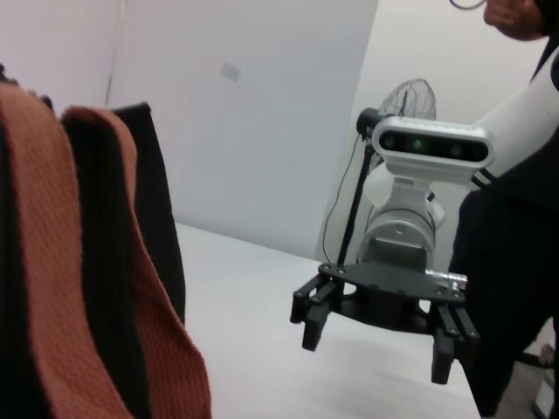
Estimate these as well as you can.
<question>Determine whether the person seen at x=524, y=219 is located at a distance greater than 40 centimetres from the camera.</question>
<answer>Yes</answer>
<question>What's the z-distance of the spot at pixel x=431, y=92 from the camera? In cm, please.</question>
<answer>Approximately 254.2 centimetres.</answer>
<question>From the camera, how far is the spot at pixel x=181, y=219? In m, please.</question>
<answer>Estimated at 0.908 metres.</answer>
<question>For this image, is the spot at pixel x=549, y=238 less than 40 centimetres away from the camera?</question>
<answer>No</answer>
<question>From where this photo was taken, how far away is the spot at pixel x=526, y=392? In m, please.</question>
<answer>About 2.262 metres from the camera.</answer>
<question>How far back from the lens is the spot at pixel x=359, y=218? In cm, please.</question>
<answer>It's roughly 283.7 centimetres from the lens.</answer>
